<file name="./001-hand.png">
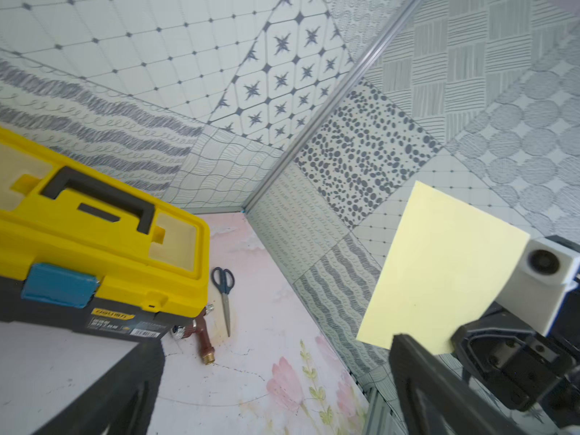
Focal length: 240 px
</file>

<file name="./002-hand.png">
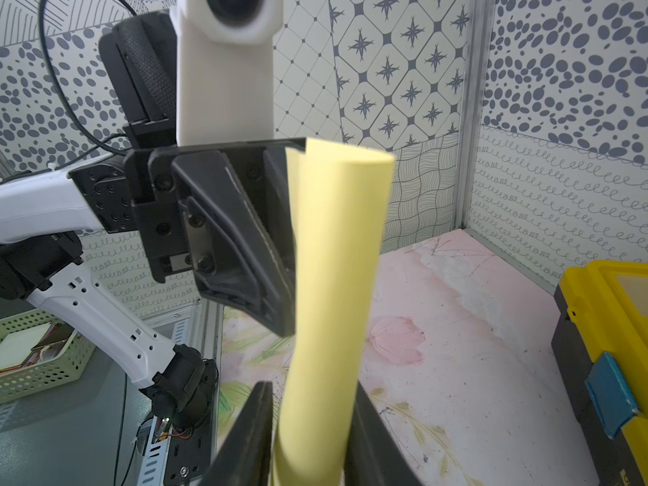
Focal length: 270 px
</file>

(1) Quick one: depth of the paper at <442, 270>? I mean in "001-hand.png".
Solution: 0.193m
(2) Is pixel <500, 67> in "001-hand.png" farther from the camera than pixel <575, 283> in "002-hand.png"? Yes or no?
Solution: Yes
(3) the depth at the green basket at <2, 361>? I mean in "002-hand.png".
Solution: 0.608m
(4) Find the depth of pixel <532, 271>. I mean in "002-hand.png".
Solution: 0.664m
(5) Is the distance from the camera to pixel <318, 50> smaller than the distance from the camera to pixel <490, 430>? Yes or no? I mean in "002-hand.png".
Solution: No
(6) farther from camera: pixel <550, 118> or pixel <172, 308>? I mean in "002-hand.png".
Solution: Pixel <172, 308>
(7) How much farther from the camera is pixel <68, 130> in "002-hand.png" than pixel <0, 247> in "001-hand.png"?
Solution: 0.250m
